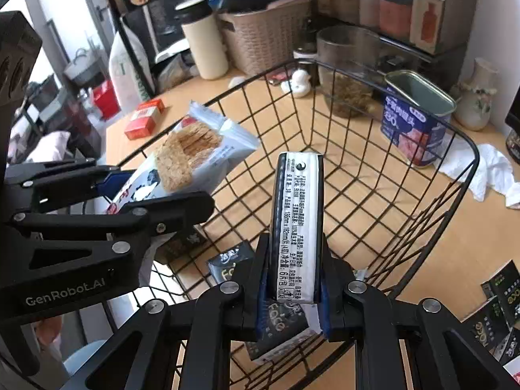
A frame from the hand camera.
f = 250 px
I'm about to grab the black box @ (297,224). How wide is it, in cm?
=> Approximately 1.9cm
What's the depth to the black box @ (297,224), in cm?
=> Approximately 9.4cm
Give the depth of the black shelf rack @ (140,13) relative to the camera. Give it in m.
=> Approximately 0.807m
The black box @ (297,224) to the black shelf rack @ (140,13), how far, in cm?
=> Approximately 128.1cm
